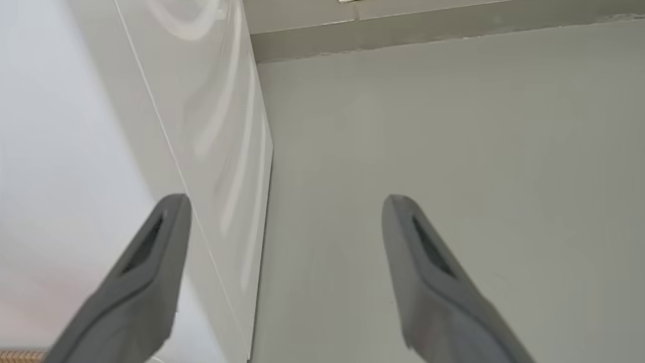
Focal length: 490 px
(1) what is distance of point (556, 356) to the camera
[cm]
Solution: Measured from the camera, point (556, 356) is 52.0 centimeters away.
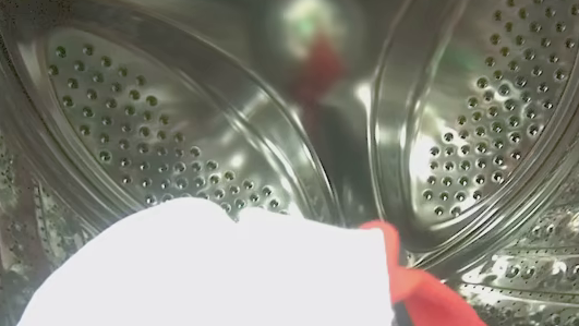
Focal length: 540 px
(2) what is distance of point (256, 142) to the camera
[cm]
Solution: Measured from the camera, point (256, 142) is 45.8 centimeters away.
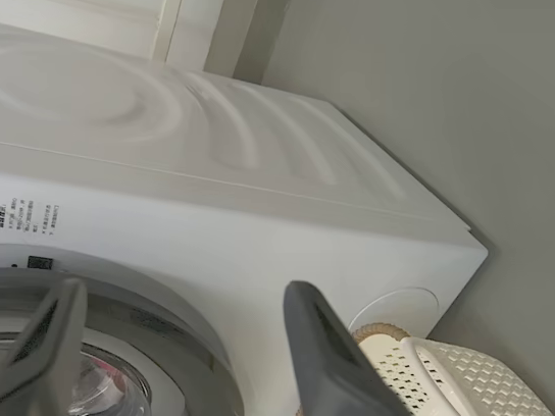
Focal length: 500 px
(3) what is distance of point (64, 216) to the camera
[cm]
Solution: Measured from the camera, point (64, 216) is 38.3 centimeters away.
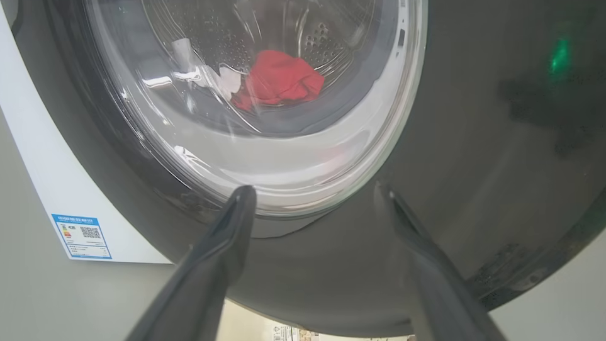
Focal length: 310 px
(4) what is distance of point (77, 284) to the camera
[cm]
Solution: Measured from the camera, point (77, 284) is 53.3 centimeters away.
